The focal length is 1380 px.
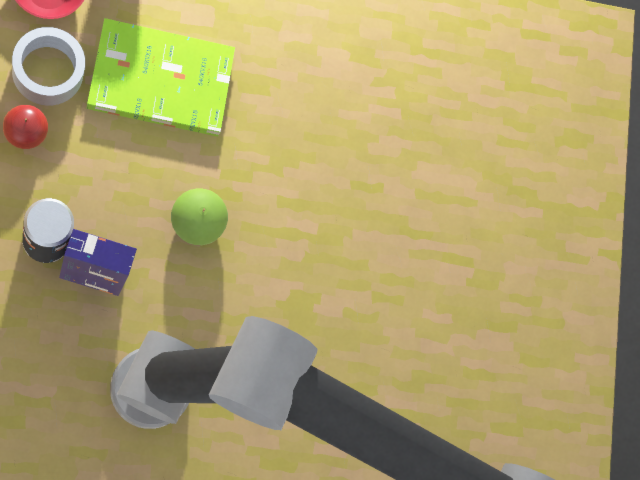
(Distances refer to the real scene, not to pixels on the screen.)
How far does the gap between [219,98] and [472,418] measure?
600 millimetres

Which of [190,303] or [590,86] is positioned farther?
[590,86]

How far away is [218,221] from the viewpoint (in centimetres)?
193.6

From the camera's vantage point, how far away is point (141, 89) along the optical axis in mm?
1997

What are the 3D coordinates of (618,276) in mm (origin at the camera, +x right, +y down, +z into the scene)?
(461, 56, 2130)

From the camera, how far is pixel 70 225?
6.017 feet

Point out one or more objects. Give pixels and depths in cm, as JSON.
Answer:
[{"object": "box", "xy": [97, 262], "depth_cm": 178.8}]

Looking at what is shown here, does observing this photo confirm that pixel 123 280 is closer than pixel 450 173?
Yes

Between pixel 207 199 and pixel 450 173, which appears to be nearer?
pixel 207 199

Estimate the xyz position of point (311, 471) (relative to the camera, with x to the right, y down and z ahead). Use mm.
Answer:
(-12, 330, 1962)

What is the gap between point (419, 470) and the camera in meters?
1.49

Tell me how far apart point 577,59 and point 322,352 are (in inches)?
25.01

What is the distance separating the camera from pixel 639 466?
2.80 meters

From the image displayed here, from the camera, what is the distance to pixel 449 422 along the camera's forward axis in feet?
6.63

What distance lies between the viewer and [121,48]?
6.570 ft

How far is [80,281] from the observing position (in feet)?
6.30

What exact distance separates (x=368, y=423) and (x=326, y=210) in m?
0.63

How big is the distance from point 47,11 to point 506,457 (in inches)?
36.89
